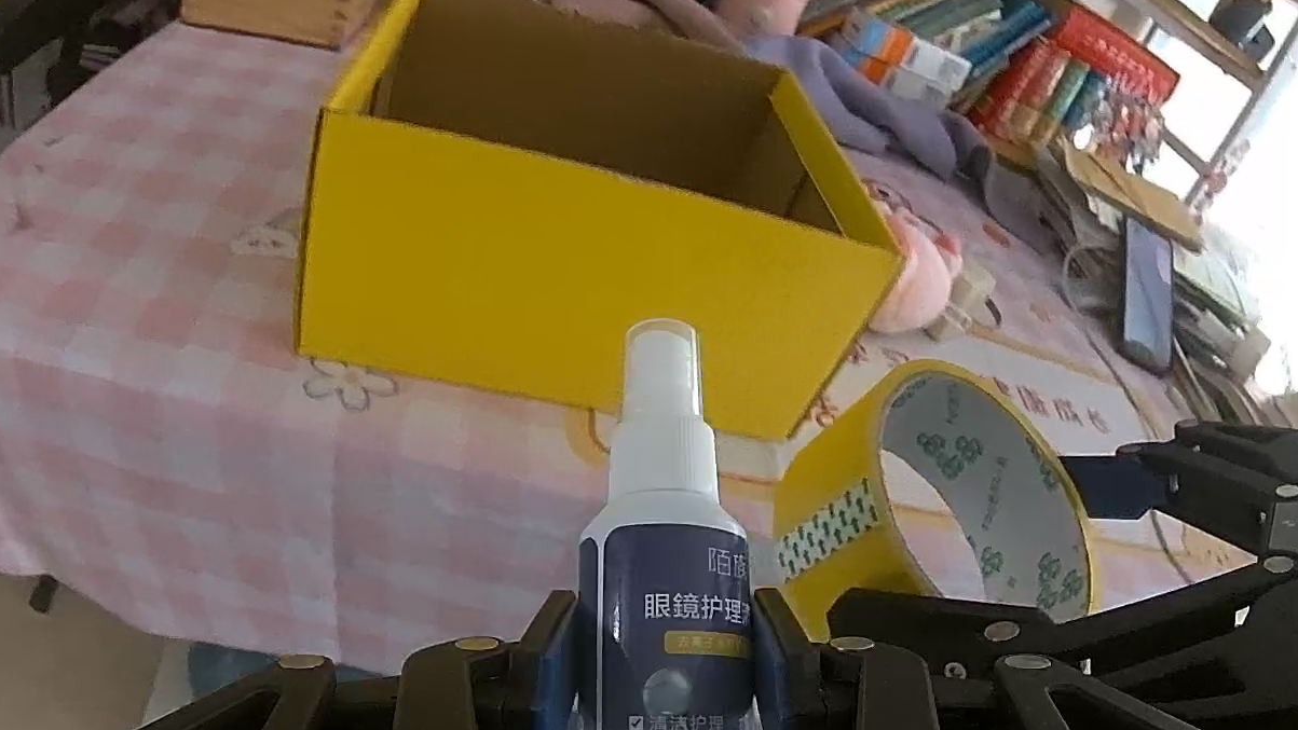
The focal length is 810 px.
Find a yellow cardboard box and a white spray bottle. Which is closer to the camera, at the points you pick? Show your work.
Yellow cardboard box: at (584, 274), depth ≈ 31.3 cm
White spray bottle: at (665, 533), depth ≈ 13.6 cm
Depths: 13.6 < 31.3
Closer to the camera: white spray bottle
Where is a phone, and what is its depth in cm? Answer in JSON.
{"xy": [1147, 304], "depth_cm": 69.7}
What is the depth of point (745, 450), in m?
0.39
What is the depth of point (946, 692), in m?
0.10
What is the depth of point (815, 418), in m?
0.43
